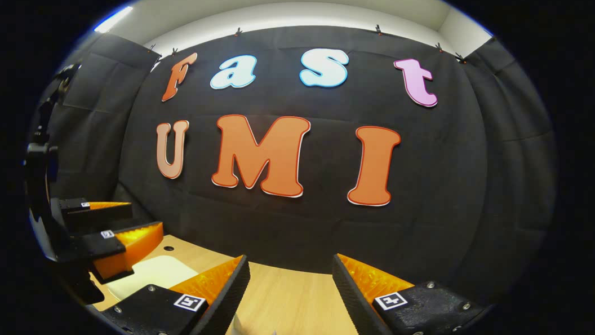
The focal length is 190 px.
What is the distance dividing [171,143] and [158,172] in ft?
0.57

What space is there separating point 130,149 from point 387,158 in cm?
121.1

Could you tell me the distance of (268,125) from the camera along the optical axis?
22.91 inches

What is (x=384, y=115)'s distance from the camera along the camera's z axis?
0.52m

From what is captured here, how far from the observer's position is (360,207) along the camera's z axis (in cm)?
54.7

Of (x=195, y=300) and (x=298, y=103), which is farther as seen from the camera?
(x=298, y=103)

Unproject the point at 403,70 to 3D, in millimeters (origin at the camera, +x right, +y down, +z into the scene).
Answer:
(375, -401, 488)

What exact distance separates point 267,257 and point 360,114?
2.144 feet

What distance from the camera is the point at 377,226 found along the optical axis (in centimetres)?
54.1

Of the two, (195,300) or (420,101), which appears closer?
(195,300)

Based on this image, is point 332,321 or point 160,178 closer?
point 332,321

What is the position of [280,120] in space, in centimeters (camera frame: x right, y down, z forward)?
(-5.0, -17.1, 57.1)

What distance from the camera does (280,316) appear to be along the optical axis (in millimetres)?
367

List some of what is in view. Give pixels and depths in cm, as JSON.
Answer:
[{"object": "bench", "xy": [297, 308], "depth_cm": 41.7}]

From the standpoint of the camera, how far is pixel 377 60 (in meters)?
0.51

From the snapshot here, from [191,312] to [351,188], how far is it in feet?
1.79

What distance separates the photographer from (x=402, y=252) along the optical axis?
526mm

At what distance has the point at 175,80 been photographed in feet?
2.20
